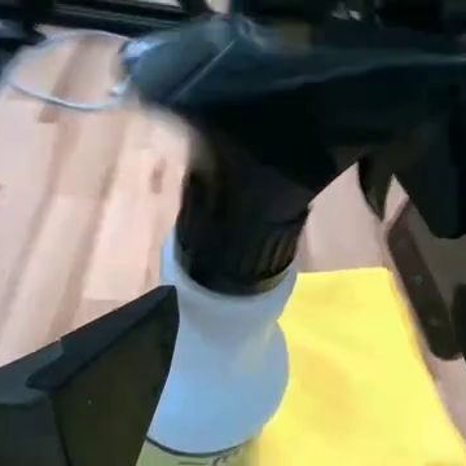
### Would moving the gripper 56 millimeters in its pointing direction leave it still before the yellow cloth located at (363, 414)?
Yes

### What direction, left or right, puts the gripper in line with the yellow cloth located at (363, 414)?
right

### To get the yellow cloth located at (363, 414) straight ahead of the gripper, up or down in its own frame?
Down

